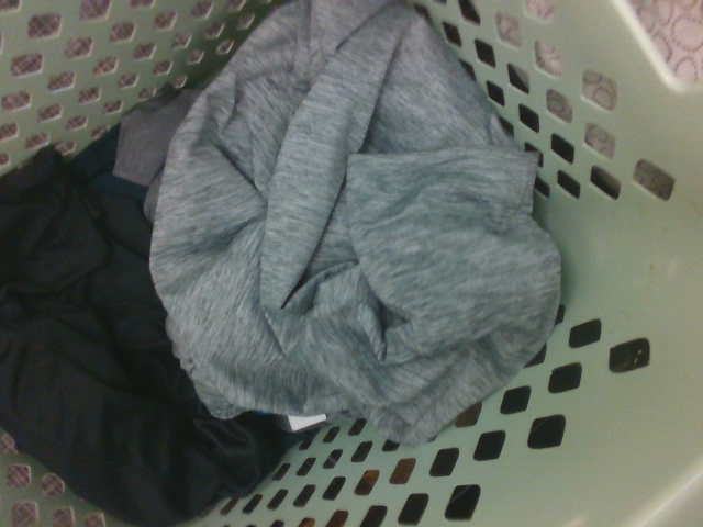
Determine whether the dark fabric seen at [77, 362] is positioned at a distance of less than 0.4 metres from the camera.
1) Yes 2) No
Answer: 2) No
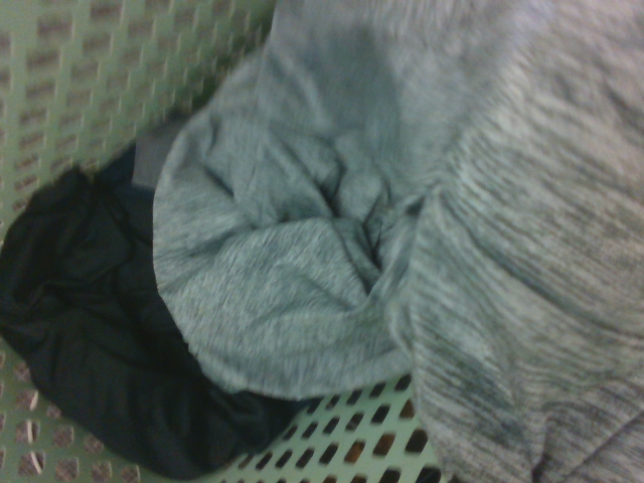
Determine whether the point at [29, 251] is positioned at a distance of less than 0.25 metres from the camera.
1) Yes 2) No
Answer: 2) No
